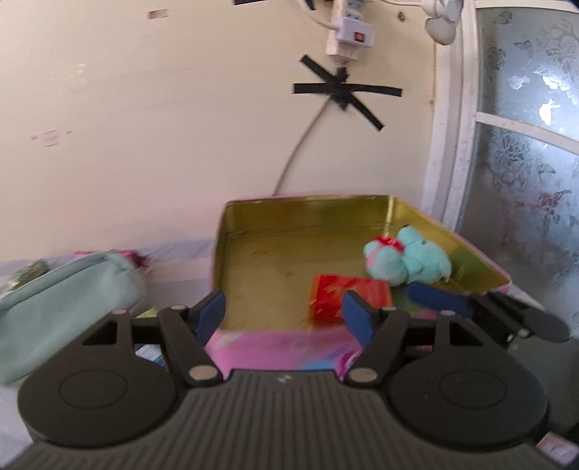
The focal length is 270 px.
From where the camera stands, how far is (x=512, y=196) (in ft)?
1.22

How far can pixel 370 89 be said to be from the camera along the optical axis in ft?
1.36

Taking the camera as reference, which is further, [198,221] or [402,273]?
[198,221]

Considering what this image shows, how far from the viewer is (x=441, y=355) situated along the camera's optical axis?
0.202 feet

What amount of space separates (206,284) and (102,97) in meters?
0.32

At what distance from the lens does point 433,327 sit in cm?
8.2

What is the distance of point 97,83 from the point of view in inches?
11.11

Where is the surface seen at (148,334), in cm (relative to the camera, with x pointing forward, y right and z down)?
(8.5, -4.9, 3.7)

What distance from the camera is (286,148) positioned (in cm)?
42.3

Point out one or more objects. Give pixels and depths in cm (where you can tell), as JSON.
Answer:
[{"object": "pale green pouch", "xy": [62, 307], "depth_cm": 19.6}, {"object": "taped cable", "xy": [303, 139]}, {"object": "pink tin box", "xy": [282, 347], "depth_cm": 16.6}, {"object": "window", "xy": [525, 145]}, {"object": "small red box", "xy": [330, 298], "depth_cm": 26.9}, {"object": "teal plush toy", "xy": [409, 259], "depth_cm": 28.4}]

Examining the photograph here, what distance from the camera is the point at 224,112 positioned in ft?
1.22

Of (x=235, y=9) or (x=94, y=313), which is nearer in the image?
(x=94, y=313)

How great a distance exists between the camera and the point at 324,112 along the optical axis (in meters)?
0.41

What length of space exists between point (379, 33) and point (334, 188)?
31.9 cm

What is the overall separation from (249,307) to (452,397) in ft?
0.86

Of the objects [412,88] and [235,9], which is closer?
[235,9]

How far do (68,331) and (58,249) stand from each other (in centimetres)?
27.3

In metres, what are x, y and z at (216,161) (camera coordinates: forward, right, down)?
(0.398, -0.102, -0.113)
